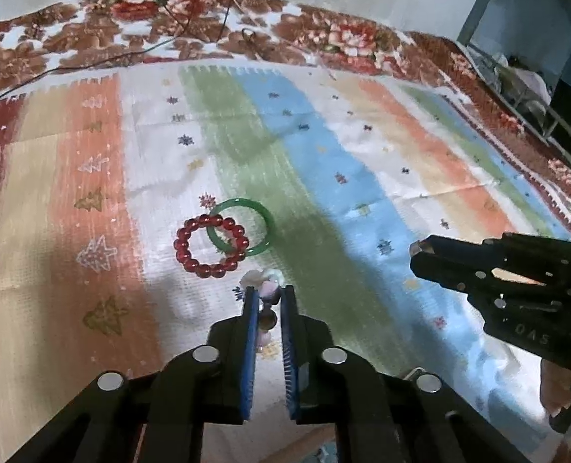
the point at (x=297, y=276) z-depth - 313 mm
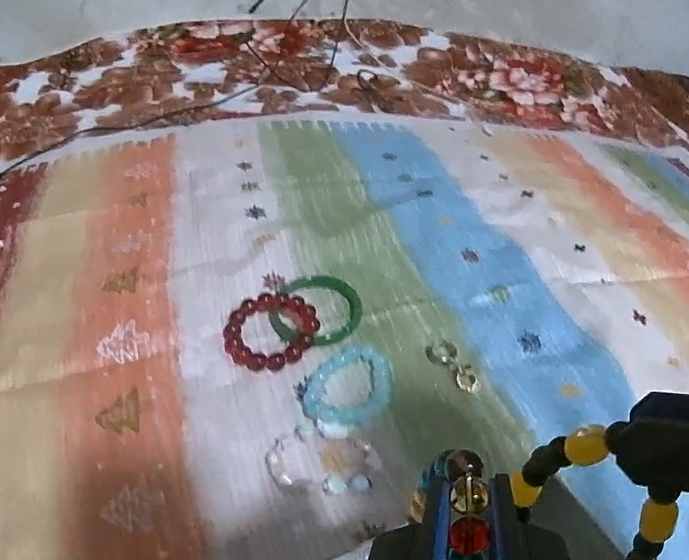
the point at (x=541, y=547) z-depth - 77 mm
